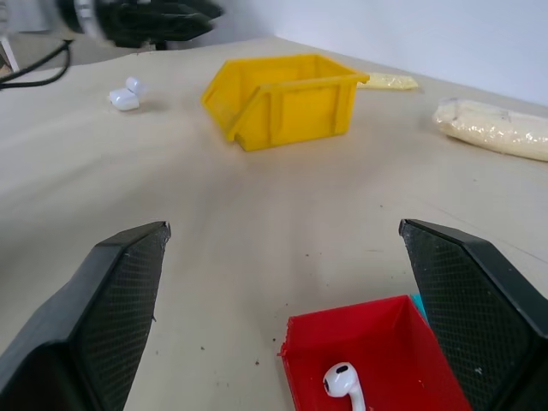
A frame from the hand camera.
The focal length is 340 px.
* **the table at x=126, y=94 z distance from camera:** 50.2 cm.
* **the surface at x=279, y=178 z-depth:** 36.4 cm.
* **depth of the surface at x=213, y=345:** 20.8 cm.
